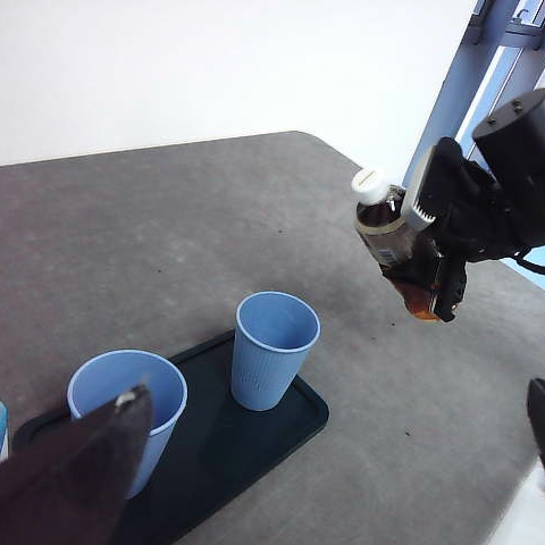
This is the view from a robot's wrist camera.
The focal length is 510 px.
- Which side of the fingers is the tray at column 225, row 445 on, and how far over? Measure in inches. Reply in plain English.
- 4.5 inches to the left to line up with the tray.
- Is the tray beyond where the jaws end up after a 16 inches advance along their pointing direction?
- No
- In the gripper's frame, where vertically is the tray compared with the gripper's line of pointing? Measure in inches. Answer in a sentence.
- It's 10.5 inches down.
